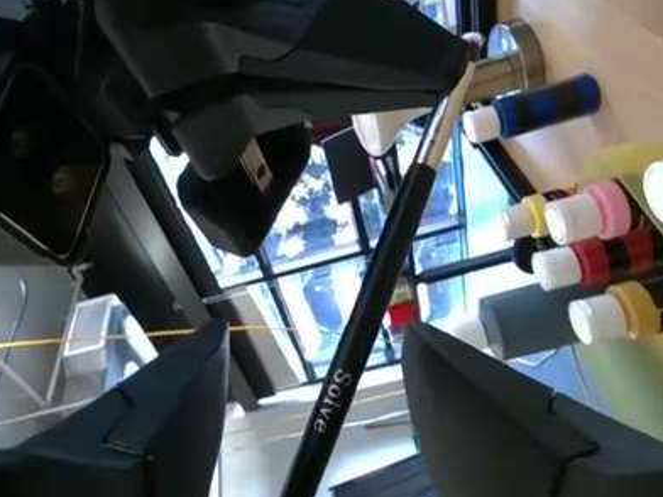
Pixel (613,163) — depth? Around 0.341 metres.
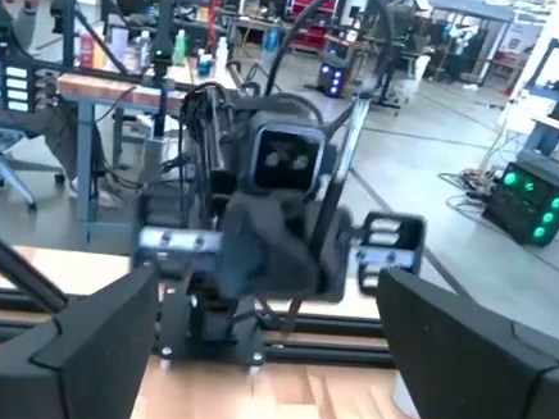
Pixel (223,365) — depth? Around 0.492 metres.
